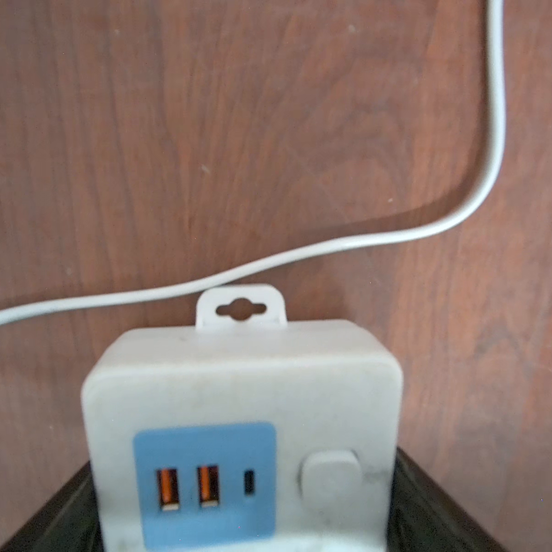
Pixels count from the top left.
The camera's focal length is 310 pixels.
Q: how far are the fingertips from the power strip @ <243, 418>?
3.5 cm
